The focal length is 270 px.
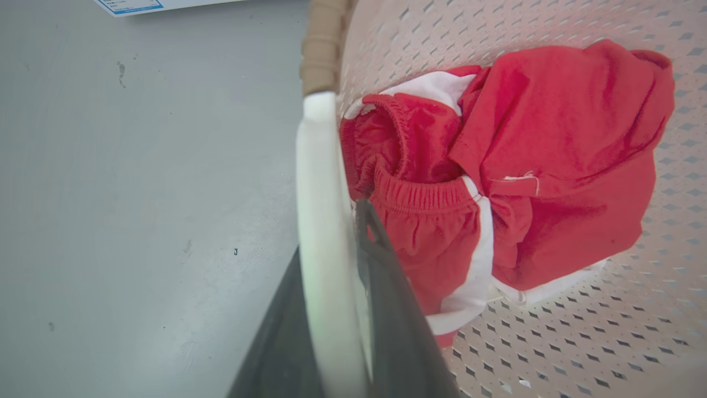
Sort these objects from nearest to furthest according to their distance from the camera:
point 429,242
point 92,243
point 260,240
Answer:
point 429,242, point 260,240, point 92,243

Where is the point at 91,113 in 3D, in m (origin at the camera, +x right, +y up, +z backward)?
(-0.408, 0.122, -0.405)

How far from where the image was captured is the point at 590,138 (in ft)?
0.645

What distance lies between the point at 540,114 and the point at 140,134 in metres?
0.522

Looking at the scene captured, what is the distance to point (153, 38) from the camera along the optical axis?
16.33 inches

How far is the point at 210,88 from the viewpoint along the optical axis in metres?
0.426

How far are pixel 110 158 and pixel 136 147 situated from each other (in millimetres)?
44

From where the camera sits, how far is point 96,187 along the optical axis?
40.6 centimetres

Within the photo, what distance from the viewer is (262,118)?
17.14 inches

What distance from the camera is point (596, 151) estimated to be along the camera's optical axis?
0.199 m

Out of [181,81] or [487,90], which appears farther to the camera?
[181,81]

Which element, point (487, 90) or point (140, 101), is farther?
point (140, 101)

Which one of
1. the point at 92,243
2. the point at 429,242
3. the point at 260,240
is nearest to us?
the point at 429,242

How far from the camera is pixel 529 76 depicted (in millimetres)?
200

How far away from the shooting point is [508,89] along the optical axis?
208 millimetres

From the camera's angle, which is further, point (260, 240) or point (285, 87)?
point (285, 87)

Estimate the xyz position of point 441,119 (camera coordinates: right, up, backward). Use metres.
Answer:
(0.066, 0.053, -0.202)

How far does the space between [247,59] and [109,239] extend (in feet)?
1.161

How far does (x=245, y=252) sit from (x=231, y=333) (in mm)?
78

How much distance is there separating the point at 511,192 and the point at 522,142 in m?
0.037

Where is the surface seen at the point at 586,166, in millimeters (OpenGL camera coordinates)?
(177, 19, -199)

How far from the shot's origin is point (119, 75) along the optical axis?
0.409m

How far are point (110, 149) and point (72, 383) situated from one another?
31.9 cm
